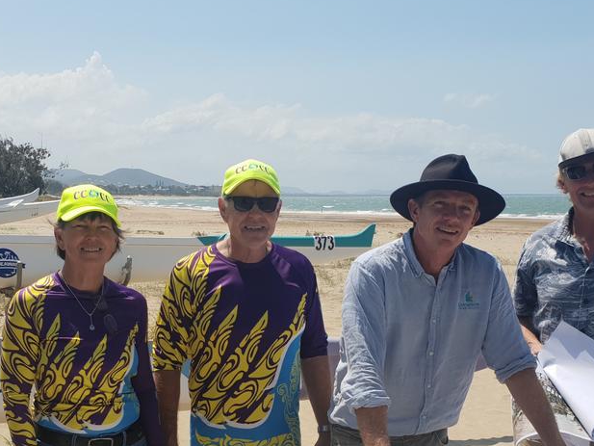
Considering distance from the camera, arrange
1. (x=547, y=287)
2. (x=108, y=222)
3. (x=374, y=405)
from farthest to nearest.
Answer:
1. (x=547, y=287)
2. (x=108, y=222)
3. (x=374, y=405)

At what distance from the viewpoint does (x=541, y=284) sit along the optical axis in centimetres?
276

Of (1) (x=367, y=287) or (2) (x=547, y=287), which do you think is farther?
(2) (x=547, y=287)

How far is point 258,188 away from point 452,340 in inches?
32.5

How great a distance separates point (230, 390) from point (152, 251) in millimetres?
7719

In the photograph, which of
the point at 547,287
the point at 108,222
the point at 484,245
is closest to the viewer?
the point at 108,222

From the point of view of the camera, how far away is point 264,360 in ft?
7.45

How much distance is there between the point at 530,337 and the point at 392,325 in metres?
0.83

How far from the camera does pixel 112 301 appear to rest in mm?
2272

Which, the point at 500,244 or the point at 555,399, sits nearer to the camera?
the point at 555,399

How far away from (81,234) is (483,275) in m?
1.32

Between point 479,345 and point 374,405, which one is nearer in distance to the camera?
point 374,405

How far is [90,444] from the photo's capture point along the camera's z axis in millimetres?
2143

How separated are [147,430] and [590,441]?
1.60 metres

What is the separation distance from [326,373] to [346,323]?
404 millimetres

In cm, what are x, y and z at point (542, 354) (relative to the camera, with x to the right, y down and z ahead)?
(92, 49, 258)

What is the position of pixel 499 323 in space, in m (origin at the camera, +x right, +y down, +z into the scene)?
(0.66, 0.33, 2.26)

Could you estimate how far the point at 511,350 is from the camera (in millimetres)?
2221

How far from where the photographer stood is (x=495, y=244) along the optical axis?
23.4 m

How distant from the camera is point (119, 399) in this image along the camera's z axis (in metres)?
2.21

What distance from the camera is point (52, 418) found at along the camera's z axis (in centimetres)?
216

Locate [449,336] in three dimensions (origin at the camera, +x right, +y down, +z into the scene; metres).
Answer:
(0.50, 0.37, 2.25)

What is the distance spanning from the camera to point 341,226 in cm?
3423
